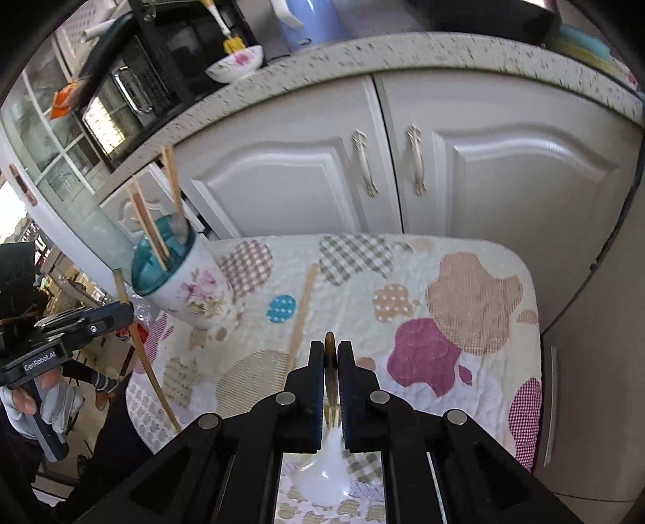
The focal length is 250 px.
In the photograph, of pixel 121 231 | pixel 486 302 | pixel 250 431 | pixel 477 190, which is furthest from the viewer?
pixel 121 231

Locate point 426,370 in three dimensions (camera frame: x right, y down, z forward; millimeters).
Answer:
(99, 83, 219)

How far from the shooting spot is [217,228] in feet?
1.788

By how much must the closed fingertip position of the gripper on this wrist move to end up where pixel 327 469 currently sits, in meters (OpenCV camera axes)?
(0.001, 0.137, 0.059)

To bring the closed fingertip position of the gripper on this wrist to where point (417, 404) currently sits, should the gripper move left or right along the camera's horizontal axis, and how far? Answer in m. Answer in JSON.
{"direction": "right", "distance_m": 0.085}

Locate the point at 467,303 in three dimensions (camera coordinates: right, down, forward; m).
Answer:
(0.156, 0.020, 0.243)

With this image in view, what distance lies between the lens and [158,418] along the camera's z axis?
269mm

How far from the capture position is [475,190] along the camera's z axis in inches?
11.52

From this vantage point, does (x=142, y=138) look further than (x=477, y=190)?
Yes

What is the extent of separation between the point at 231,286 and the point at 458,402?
0.341 metres

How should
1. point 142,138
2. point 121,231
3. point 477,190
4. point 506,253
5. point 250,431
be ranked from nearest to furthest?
1. point 250,431
2. point 506,253
3. point 477,190
4. point 142,138
5. point 121,231

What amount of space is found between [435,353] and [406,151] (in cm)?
25.3

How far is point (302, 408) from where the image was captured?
0.076 metres

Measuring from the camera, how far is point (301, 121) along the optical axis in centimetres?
28.1

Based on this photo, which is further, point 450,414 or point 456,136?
point 456,136

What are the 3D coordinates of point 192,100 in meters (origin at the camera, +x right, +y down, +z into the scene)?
(-0.273, -0.381, 0.347)

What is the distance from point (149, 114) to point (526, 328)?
0.788m

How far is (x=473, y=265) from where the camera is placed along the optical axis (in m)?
0.264

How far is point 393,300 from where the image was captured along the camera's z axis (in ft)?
0.905

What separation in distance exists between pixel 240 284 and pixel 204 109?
0.280 metres

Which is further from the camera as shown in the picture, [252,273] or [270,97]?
[252,273]

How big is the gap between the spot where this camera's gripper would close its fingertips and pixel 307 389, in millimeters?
45

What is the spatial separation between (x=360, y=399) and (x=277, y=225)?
0.449 meters

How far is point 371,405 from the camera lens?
0.075m

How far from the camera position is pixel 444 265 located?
27.7 cm

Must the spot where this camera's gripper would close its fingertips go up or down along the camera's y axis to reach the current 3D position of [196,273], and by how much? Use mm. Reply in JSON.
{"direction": "up", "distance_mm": 52}

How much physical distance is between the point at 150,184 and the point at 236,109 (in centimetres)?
31.3
